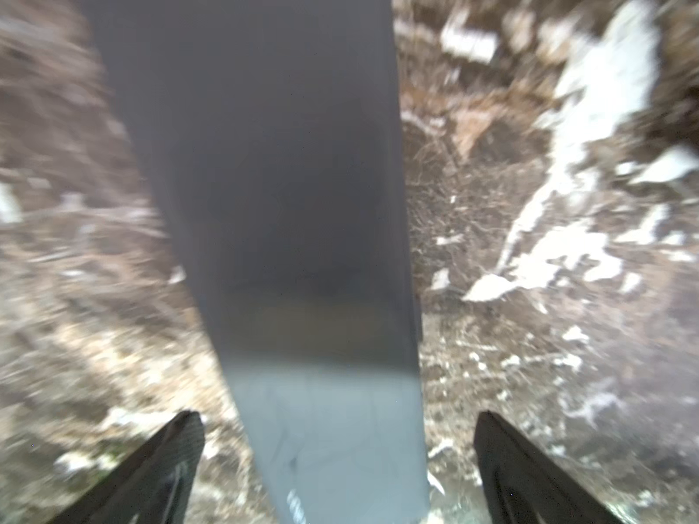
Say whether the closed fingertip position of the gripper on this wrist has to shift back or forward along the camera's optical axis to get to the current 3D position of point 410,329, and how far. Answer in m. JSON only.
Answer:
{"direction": "forward", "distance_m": 0.033}

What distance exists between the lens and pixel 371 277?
0.384 feet

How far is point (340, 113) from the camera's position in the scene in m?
0.10

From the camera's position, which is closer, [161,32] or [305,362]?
[161,32]

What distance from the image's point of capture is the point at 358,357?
130 mm

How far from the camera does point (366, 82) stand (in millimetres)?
92

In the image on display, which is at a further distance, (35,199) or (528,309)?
(528,309)

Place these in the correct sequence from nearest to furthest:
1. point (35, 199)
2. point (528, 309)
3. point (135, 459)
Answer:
point (135, 459), point (35, 199), point (528, 309)

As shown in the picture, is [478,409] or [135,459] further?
[478,409]

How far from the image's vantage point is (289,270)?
112mm

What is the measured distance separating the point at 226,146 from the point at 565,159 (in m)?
0.12

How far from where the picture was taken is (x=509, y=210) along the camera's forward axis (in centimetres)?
11.5

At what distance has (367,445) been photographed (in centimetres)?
15.1

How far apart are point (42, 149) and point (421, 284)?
13.7 centimetres

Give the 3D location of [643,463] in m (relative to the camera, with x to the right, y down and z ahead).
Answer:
(0.177, 0.114, 0.185)

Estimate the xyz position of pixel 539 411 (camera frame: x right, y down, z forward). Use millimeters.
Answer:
(99, 73, 158)

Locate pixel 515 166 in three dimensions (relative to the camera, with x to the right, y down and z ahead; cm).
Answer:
(6.0, -3.2, 10.8)

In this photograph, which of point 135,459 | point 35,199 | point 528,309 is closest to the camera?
point 135,459

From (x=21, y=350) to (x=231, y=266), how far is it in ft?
0.30

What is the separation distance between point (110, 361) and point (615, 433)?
25.9cm

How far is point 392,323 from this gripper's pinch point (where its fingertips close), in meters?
0.04

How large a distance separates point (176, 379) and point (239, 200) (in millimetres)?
81

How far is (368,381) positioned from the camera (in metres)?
0.14

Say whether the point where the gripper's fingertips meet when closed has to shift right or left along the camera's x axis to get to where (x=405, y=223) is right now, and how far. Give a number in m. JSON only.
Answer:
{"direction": "right", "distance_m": 0.025}

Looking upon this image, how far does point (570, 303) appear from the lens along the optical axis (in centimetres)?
13.4

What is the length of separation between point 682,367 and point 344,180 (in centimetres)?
19.6

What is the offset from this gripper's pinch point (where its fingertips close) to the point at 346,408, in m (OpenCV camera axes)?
(0.002, 0.015, 0.045)
